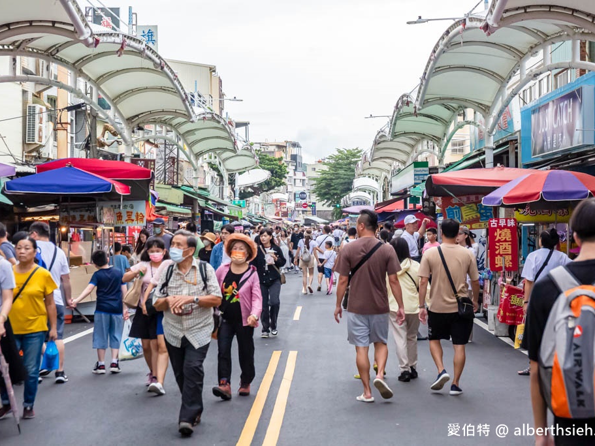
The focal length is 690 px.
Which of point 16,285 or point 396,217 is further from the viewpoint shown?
point 396,217

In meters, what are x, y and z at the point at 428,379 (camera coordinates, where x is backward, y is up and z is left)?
(-8.43, -1.91, -1.60)

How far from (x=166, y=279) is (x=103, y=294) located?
2.74 metres

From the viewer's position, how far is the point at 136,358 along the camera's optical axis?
918cm

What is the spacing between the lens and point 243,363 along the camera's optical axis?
24.9 feet

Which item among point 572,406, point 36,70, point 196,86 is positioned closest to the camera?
point 572,406

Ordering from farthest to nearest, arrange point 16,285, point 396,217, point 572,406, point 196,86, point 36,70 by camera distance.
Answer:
1. point 196,86
2. point 396,217
3. point 36,70
4. point 16,285
5. point 572,406

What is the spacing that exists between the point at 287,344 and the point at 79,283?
5.23 meters

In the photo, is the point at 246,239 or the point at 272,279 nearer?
the point at 246,239

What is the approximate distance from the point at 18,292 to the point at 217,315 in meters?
1.94

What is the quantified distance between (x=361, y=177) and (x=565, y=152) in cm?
4147

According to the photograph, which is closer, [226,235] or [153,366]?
[153,366]

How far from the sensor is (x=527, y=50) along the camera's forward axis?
15187 millimetres

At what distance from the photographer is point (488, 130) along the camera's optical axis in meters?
18.5

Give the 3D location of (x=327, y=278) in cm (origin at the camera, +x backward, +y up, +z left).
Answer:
(-2080, -167, -90)

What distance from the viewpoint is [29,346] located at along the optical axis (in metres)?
6.79

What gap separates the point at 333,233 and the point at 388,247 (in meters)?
21.9

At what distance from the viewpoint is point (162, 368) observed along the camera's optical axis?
305 inches

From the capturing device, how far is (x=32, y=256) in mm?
6835

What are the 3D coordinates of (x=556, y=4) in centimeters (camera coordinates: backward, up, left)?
(-1131, 359, -425)

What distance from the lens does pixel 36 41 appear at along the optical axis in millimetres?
15678

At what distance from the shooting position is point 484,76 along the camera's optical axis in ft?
57.8

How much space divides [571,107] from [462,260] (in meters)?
9.61
